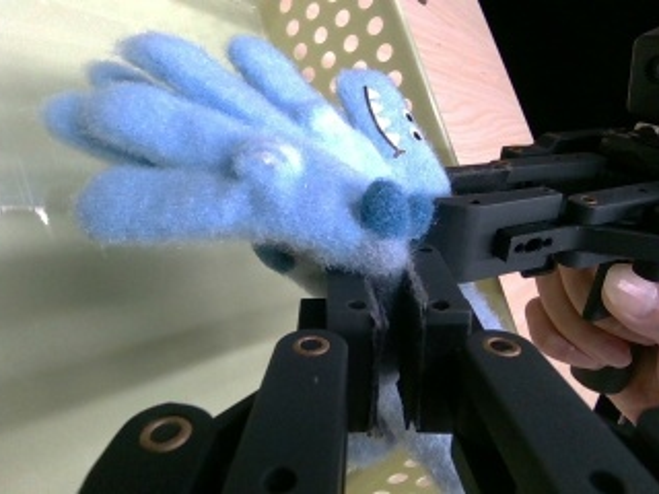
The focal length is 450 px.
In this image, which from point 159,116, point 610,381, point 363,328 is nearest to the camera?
point 363,328

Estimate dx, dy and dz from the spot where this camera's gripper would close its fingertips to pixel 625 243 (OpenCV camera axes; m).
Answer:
(0.072, -0.008, 0.012)

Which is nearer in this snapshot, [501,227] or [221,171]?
[221,171]

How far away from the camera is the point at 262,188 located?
8.1 cm

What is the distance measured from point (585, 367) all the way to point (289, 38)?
0.23 metres

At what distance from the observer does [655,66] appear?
0.16 meters

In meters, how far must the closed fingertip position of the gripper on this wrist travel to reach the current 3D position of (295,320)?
0.11

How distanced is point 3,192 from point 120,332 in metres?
0.06

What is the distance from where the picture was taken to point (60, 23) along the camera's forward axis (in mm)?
177

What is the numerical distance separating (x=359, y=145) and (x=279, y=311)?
12.9cm

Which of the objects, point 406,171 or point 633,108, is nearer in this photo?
point 406,171

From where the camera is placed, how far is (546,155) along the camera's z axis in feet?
0.56

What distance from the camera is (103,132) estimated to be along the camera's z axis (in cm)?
8.5

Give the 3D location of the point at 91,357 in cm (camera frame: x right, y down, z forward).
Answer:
(-8.0, 3.7, 15.2)

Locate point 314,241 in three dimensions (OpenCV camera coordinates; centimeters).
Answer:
(-0.3, -0.1, 8.0)

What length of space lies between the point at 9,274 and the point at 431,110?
0.586 feet

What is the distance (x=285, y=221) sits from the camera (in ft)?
0.26

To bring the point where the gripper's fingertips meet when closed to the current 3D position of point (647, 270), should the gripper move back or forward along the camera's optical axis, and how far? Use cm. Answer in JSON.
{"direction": "forward", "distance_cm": 2.0}

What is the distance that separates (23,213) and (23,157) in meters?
0.02

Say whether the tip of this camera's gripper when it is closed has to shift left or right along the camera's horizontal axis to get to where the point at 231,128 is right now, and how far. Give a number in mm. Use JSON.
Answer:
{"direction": "left", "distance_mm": 32}

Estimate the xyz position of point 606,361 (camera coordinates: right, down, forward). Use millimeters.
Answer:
(118, 49, 186)

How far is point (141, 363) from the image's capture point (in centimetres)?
16.3

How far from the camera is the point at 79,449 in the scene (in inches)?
5.59

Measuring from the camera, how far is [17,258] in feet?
0.47

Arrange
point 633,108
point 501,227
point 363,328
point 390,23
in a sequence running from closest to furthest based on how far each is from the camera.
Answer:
point 363,328 < point 501,227 < point 633,108 < point 390,23
